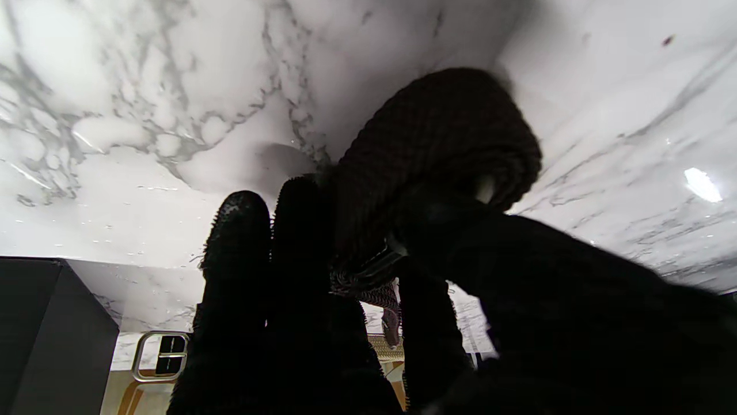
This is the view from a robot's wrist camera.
Operator: How far does point (398,79) lie from the point of view of this shot, in centimetres?
Robot: 9.9 centimetres.
Operator: Which is closer: point (118,344), point (557,139)?
Robot: Point (557,139).
Operator: How far away does point (655,112) sit from the point where this was shot, in centimetres?
Robot: 12.8 centimetres.
Operator: please estimate depth for point (633,136)
Report lengths in centimetres.
Robot: 14.0 centimetres.
Operator: What's the depth to point (533,63), in centimetres?
Robot: 10.1 centimetres.
